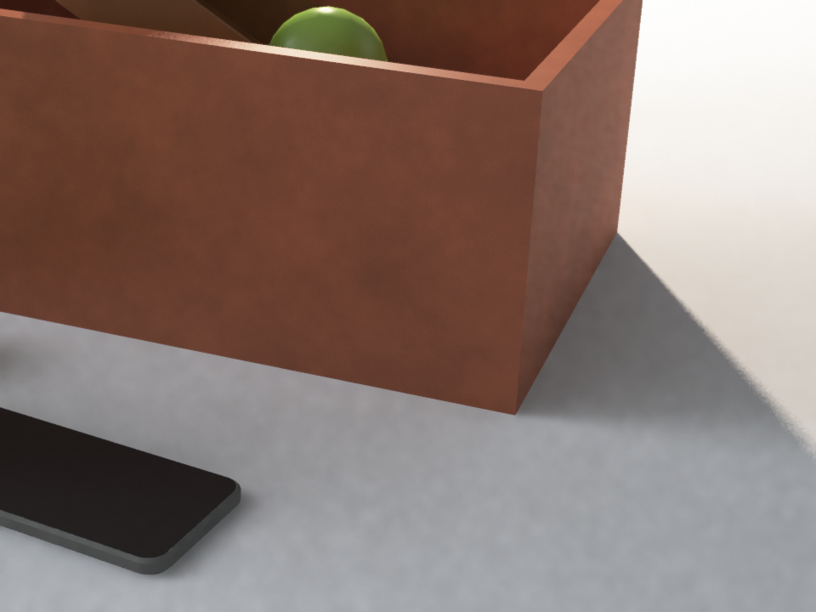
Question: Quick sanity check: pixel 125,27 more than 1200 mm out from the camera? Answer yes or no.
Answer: No

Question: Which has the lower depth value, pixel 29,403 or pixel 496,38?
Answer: Pixel 29,403 is the nearer one.

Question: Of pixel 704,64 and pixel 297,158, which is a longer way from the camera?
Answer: The more distant is pixel 704,64.

